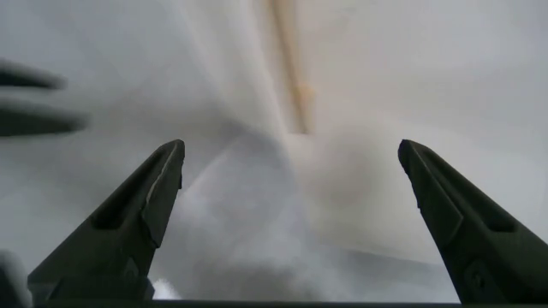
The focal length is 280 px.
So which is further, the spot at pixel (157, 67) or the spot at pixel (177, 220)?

The spot at pixel (177, 220)

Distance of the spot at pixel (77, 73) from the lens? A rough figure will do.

59cm

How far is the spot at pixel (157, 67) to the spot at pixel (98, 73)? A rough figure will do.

14cm

